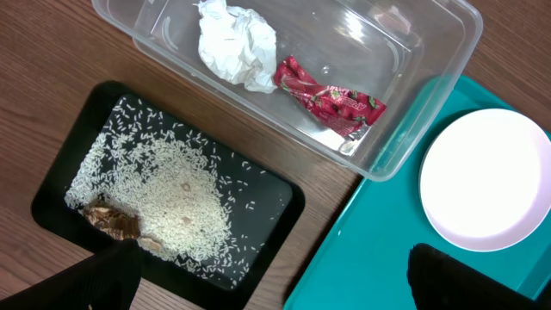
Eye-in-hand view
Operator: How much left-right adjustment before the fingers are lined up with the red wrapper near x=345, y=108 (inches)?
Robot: 3.0 inches right, more or less.
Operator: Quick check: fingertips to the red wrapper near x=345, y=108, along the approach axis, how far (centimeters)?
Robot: Approx. 22.9 centimeters.
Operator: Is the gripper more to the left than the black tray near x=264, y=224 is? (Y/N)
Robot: N.
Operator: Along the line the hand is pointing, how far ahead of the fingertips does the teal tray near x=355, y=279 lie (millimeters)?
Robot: 196 millimeters or so.
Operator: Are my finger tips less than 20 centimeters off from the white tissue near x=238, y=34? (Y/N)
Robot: N.
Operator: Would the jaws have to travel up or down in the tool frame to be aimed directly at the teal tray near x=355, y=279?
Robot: In the end effector's frame, pointing straight at the teal tray near x=355, y=279 requires the gripper to move down.
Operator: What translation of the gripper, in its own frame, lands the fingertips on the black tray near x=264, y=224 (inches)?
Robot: Move 0.6 inches left, 6.6 inches down and 8.6 inches forward.
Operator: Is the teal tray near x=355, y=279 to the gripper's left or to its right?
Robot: Confirmed: right.
